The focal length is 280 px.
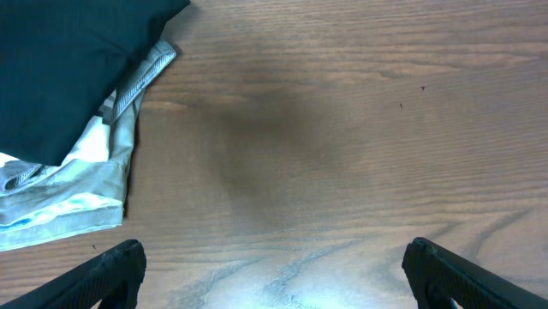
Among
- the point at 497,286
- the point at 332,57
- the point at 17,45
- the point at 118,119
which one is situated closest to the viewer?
the point at 497,286

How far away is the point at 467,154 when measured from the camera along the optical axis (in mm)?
321

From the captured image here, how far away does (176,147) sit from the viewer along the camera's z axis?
0.322 m

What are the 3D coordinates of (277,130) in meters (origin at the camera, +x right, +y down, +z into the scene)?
(0.002, -0.028, 0.327)

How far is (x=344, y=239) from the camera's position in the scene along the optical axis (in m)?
0.298

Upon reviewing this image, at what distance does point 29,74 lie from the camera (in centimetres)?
23.0

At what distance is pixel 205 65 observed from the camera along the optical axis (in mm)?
348

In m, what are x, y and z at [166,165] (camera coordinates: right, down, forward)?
(-0.125, 0.012, 0.317)

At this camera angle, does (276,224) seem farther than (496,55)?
No

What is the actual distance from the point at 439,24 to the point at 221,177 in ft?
1.129

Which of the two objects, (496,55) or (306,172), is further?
(496,55)

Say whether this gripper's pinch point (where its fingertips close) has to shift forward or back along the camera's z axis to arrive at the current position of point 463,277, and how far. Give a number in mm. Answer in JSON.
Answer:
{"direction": "back", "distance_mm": 27}

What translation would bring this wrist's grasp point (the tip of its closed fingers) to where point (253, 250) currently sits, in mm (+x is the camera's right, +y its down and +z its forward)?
(-24, 67, 200)

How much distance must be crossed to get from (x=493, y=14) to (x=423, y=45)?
111 millimetres

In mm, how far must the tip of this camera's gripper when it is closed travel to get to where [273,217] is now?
211

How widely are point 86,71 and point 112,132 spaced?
7.4 centimetres

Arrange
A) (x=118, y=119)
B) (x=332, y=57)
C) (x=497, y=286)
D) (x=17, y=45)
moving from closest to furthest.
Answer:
(x=497, y=286) < (x=17, y=45) < (x=118, y=119) < (x=332, y=57)

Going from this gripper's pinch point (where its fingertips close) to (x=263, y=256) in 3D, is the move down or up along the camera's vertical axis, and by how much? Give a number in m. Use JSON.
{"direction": "down", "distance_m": 0.073}

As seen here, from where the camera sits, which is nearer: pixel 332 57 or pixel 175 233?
pixel 175 233

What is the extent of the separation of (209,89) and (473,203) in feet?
1.087

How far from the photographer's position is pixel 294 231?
0.300 metres

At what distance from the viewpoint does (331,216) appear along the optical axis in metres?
0.304

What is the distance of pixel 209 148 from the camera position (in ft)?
1.057

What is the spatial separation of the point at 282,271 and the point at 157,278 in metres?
0.131

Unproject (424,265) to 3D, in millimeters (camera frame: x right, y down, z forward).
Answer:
(45, 34, 85)

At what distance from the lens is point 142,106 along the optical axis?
33.5 centimetres

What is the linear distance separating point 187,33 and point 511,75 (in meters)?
0.415
